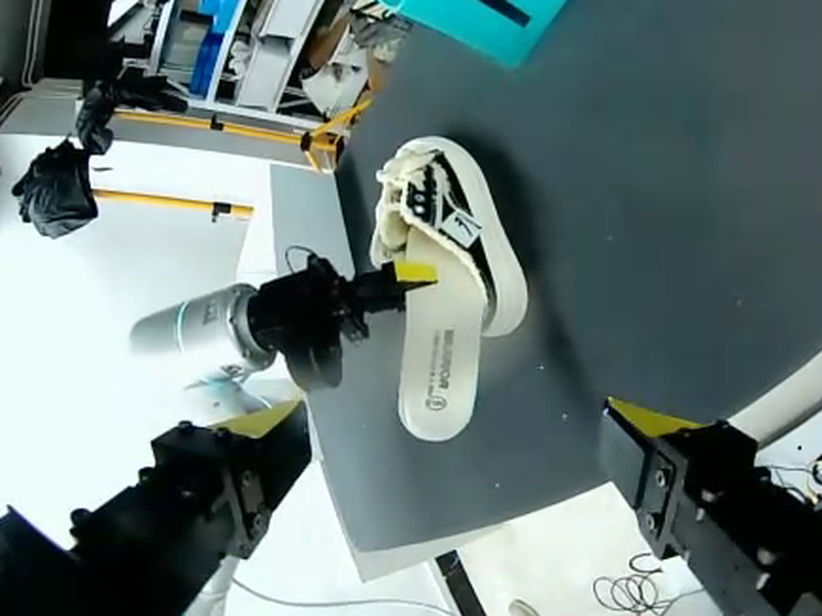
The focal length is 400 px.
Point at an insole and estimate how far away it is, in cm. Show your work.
Location: (439, 376)
Endpoints: (406, 334), (481, 338)
Size in the image = √((481 − 406)² + (338 − 334)²) = 75 px
True size ≈ 6.7 cm
Depth = focal length × true size ÷ size in the image = 400 × 6.7 ÷ 75 = 35.7 cm
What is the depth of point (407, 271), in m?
0.365
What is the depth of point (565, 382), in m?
0.328
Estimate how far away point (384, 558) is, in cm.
102.6
